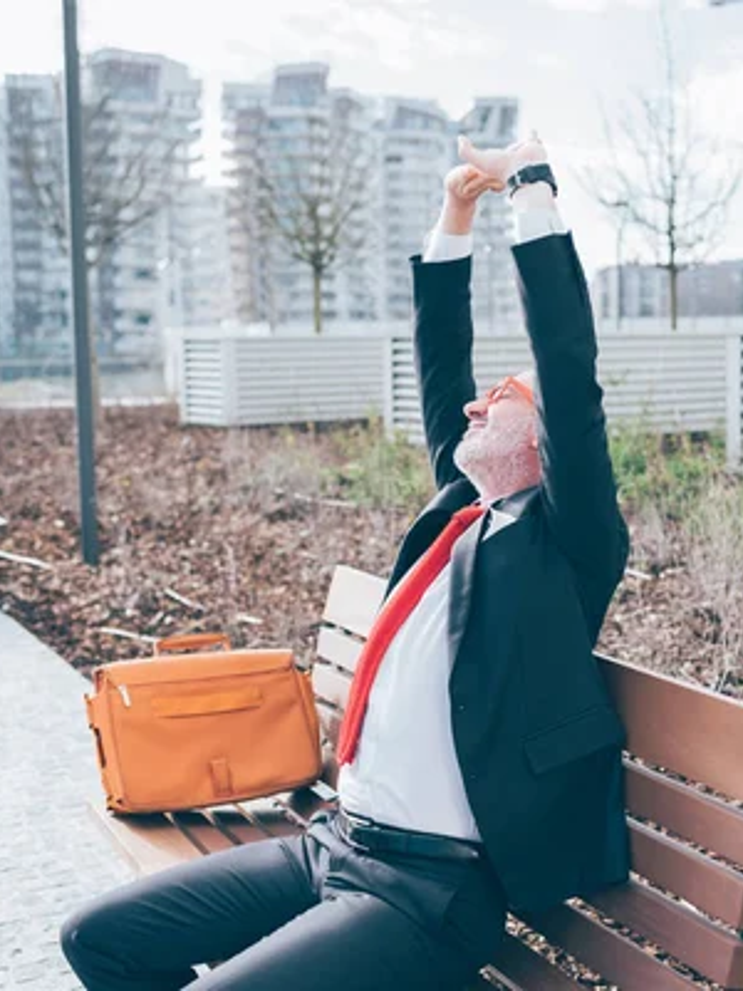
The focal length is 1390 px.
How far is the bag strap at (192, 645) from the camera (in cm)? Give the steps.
Edges: (153, 647), (230, 641)
Real size ~ 20.4 cm
Size in the image = sqrt((230 - 153)**2 + (647 - 641)**2) = 77 px
Distance = focal length * real size / size in the image = 1390 * 20.4 / 77 = 368.3 cm
